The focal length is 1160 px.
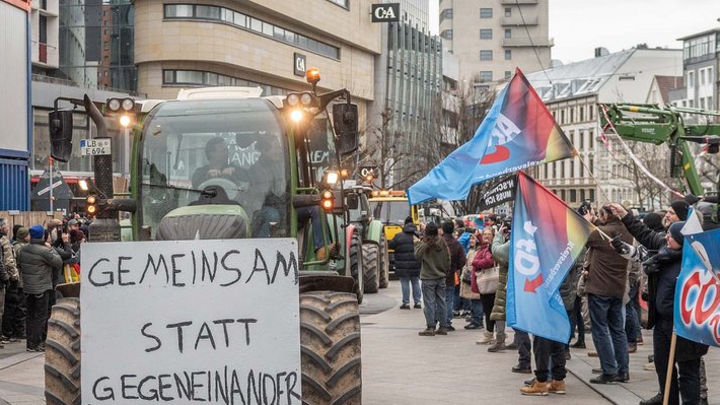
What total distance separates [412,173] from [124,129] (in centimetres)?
5359

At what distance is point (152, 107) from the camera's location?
9.94 metres

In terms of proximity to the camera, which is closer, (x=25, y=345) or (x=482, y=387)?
(x=482, y=387)

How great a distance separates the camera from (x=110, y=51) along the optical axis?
2134 inches

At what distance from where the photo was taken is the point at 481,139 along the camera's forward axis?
37.7 feet

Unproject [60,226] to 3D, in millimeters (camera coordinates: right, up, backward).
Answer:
(-4951, -403, -18883)

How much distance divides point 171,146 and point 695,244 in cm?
422

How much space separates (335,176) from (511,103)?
224 centimetres

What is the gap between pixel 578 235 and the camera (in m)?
10.9

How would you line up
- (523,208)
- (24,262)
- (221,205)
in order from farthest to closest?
1. (24,262)
2. (523,208)
3. (221,205)

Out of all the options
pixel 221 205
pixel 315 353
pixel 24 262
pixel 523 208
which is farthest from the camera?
pixel 24 262

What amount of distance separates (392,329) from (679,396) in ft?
31.1

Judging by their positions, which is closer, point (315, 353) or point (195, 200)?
point (315, 353)

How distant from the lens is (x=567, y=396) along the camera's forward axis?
460 inches

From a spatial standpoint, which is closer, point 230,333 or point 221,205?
point 230,333

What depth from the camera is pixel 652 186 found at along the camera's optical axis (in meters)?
58.6

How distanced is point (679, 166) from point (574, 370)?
34.1 ft

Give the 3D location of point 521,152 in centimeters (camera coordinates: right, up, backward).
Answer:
(154, 48, -1121)

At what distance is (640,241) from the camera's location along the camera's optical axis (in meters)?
10.4

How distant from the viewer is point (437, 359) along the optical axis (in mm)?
14765

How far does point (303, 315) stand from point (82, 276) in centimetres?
152

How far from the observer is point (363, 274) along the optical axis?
27.2 metres

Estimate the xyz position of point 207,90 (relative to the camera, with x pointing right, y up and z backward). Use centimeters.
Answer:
(-146, 107, -1103)
